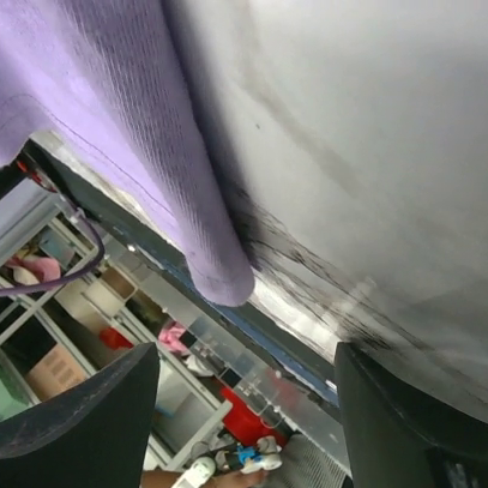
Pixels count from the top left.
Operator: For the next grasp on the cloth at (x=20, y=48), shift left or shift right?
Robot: left
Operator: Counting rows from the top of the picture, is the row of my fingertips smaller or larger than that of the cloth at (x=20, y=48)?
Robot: larger
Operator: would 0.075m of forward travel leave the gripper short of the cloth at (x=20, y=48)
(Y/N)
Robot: N
